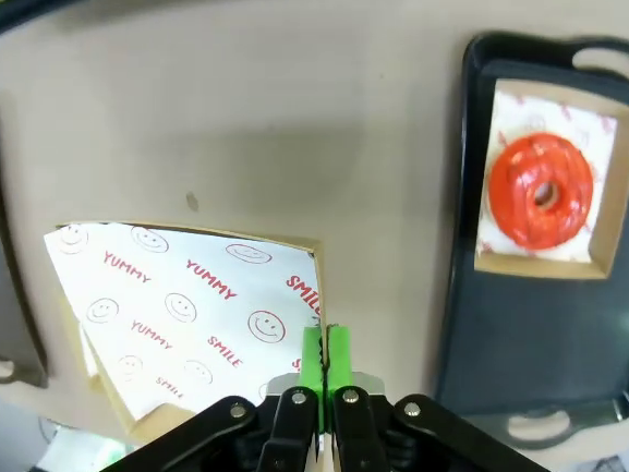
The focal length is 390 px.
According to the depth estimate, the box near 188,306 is 16.2 centimeters from the camera.
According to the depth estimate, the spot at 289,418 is 9.7 centimeters from the camera.
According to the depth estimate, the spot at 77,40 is 30.2 centimeters from the camera.
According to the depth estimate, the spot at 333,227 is 33.5 centimeters from the camera.
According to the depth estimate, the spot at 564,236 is 27.2 centimeters from the camera.
